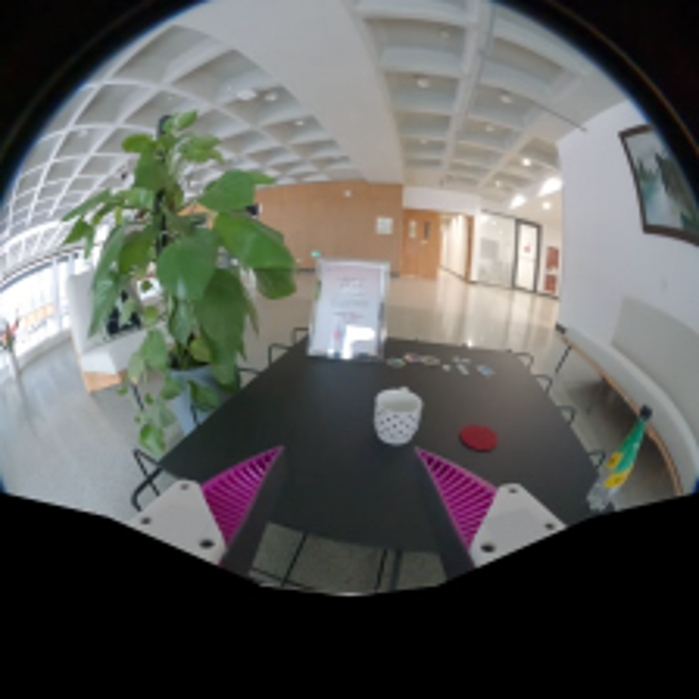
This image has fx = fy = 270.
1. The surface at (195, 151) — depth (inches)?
Depth: 22.2 in.
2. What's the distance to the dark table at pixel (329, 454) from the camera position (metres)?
About 0.470 m from the camera.
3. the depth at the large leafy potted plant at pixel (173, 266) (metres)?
Close to 0.497 m.
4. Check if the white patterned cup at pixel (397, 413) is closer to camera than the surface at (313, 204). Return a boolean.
true
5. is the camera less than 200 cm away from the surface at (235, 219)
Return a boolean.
true
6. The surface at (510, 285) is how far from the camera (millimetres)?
The camera is 6285 mm from the surface at (510, 285).
